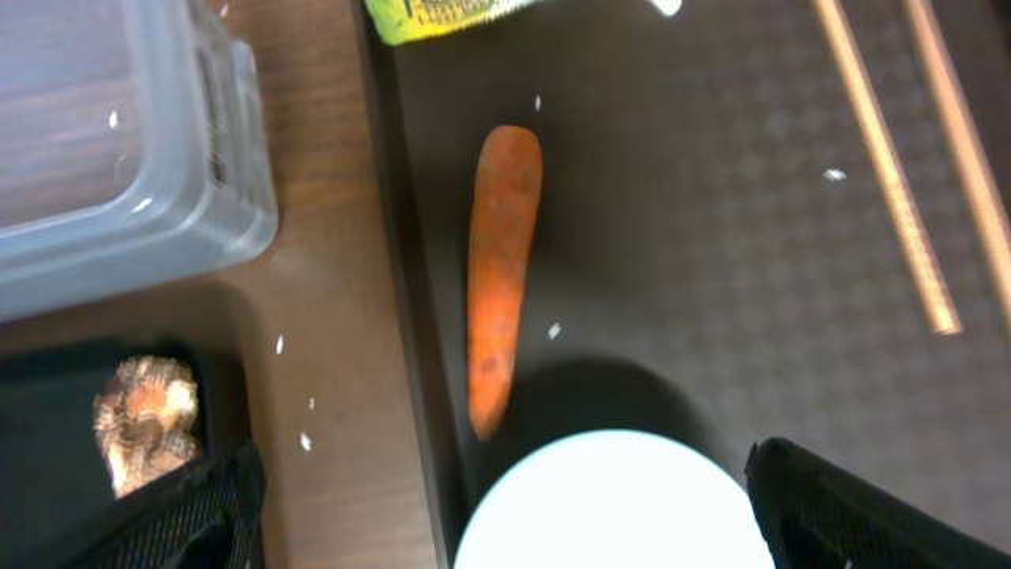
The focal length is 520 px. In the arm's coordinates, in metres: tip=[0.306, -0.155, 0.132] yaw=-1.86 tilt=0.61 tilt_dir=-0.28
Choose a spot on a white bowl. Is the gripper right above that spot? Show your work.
White bowl: pixel (616, 500)
Where the gripper would land: (507, 407)
Error right in the image ≈ 0.043 m
Error up in the image ≈ -0.032 m
Image right, in the arm's axes = (cos(yaw), sin(yaw)) = (cos(-1.86), sin(-1.86)) = (-0.285, -0.958)
Image up, in the arm's axes = (-sin(yaw), cos(yaw)) = (0.958, -0.285)
Move = error right · image right + error up · image up = 0.043 · (-0.285, -0.958) + (-0.032) · (0.958, -0.285) = (-0.043, -0.032) m
New position = tip + move = (0.306, -0.155) + (-0.043, -0.032) = (0.263, -0.187) m
Length of the move = √((-0.043)² + (-0.032)²) = 0.054 m
Lined up (within 0.02 m)? 0.054 ≥ 0.02, so no
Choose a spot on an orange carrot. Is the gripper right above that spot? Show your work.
Orange carrot: pixel (507, 184)
Where the gripper would land: (507, 407)
Error right in the image ≈ -0.001 m
Error up in the image ≈ 0.096 m
Image right, in the arm's axes = (cos(yaw), sin(yaw)) = (cos(-1.86), sin(-1.86)) = (-0.285, -0.958)
Image up, in the arm's axes = (-sin(yaw), cos(yaw)) = (0.958, -0.285)
Move = error right · image right + error up · image up = -0.001 · (-0.285, -0.958) + 0.096 · (0.958, -0.285) = (0.092, -0.026) m
New position = tip + move = (0.306, -0.155) + (0.092, -0.026) = (0.398, -0.181) m
Length of the move = √(0.092² + (-0.026)²) = 0.096 m
Lined up (within 0.02 m)? 0.096 ≥ 0.02, so no
